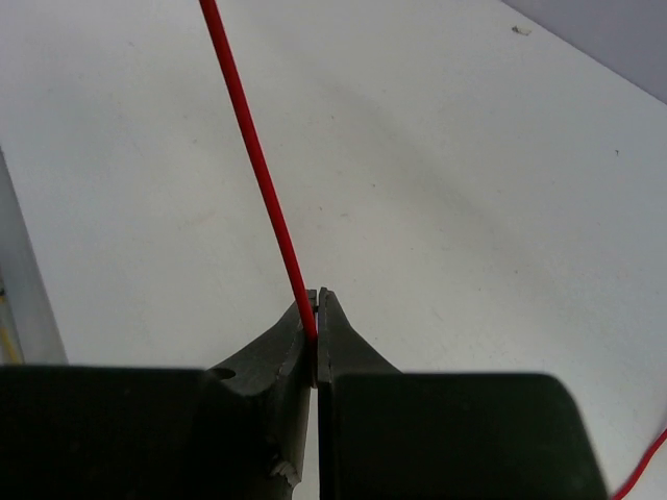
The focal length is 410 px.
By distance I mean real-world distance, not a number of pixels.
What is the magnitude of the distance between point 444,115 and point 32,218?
0.38 metres

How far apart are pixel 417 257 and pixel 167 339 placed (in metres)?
0.18

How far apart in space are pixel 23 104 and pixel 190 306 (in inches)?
9.73

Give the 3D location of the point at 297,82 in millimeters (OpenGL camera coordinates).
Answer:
(-37, 179, -418)

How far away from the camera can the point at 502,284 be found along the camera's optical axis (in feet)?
0.99

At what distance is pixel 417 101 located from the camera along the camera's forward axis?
0.43 metres

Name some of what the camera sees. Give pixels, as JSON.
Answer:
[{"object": "thin red cable", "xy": [248, 146]}]

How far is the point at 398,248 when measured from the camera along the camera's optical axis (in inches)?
12.12

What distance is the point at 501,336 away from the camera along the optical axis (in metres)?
0.28

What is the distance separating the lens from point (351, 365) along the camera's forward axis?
0.08 m

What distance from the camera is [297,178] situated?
335mm

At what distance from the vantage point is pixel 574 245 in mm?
341

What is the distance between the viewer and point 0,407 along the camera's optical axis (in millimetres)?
32

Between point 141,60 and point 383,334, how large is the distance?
1.170 feet

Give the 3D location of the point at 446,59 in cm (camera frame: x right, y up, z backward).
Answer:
(13.9, 24.3, -50.1)

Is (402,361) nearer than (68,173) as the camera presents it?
Yes

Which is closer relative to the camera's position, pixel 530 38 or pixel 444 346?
pixel 444 346

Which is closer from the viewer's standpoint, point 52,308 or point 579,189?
point 52,308
